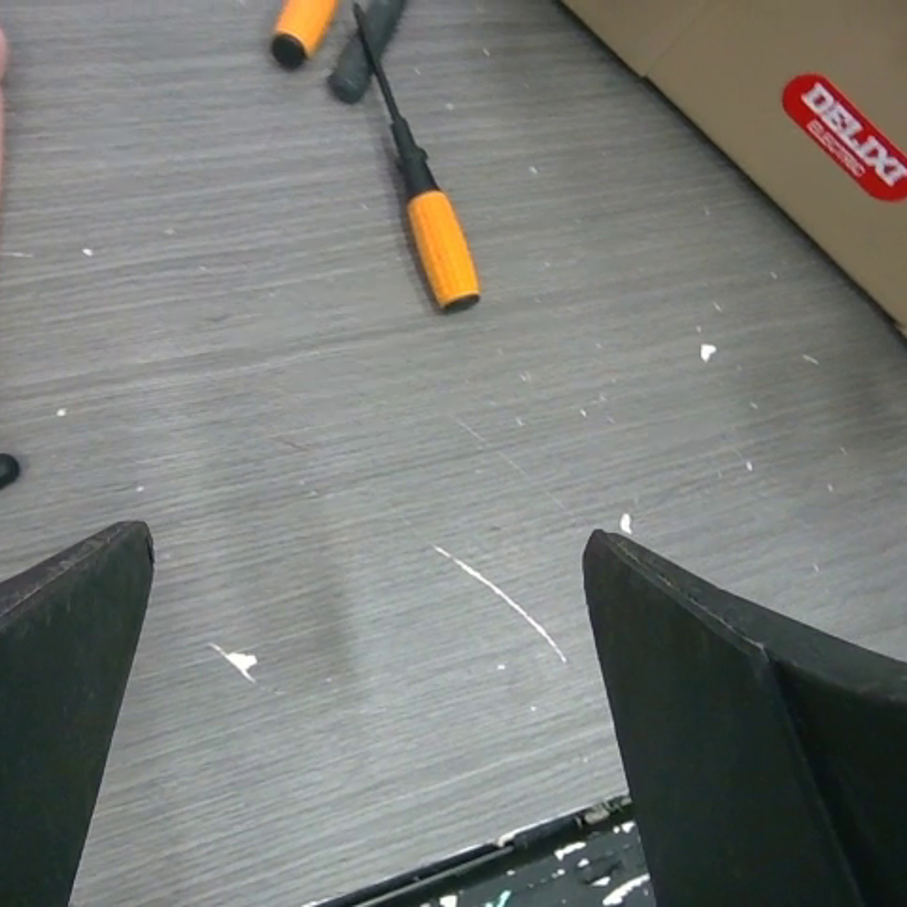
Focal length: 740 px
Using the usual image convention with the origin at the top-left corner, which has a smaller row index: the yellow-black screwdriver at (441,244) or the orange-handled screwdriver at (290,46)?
the orange-handled screwdriver

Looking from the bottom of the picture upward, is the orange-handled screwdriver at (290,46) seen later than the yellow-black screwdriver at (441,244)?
yes

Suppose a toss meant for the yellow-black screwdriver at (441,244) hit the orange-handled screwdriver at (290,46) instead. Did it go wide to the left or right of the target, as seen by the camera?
left

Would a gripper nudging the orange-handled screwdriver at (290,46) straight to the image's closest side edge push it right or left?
left

